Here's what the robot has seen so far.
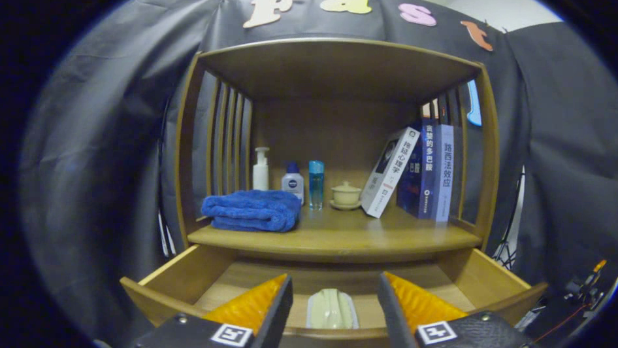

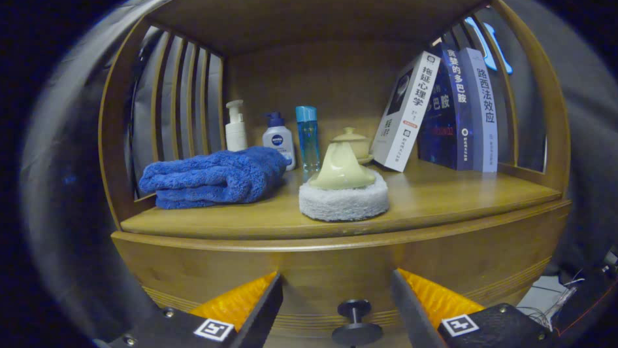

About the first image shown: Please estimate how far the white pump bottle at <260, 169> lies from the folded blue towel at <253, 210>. 24 cm
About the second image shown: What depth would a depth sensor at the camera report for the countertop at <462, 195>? 17 cm
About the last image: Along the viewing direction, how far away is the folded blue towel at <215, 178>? 21 cm
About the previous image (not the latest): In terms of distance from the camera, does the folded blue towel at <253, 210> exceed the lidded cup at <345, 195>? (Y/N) N
